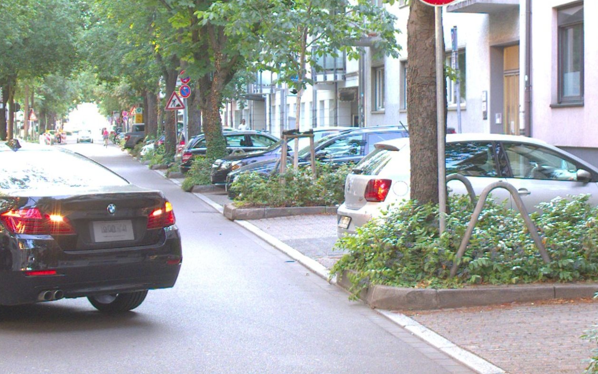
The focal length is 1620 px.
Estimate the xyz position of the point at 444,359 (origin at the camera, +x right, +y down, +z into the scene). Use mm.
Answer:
(992, 1169, 11151)

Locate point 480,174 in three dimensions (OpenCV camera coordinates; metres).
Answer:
(1.94, -0.13, 17.47)

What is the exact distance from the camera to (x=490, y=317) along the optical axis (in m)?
13.5

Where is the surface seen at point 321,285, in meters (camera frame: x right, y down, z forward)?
(0.23, 0.99, 16.54)

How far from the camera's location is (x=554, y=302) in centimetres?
1389

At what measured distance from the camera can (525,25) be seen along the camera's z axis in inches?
1404

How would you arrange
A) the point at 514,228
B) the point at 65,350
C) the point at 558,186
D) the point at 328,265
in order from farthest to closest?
the point at 328,265
the point at 558,186
the point at 514,228
the point at 65,350

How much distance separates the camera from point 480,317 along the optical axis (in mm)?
13540

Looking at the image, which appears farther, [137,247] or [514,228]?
[514,228]

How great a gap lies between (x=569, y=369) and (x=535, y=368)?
0.22 meters

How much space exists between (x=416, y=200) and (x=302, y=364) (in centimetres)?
658

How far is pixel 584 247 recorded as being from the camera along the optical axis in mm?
14581

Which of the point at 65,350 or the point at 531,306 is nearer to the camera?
the point at 65,350

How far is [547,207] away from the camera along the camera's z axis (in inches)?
686

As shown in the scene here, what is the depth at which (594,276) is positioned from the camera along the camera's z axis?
14.5m

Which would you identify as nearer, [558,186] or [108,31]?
[558,186]

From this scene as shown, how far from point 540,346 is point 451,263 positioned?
2.67 metres

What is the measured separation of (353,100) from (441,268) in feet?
149

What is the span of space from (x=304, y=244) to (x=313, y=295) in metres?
6.34

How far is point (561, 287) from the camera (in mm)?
14193

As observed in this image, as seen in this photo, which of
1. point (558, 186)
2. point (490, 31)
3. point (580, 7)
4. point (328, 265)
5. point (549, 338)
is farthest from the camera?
point (490, 31)

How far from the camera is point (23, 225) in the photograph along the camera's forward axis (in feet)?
39.4

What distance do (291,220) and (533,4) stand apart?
9960mm
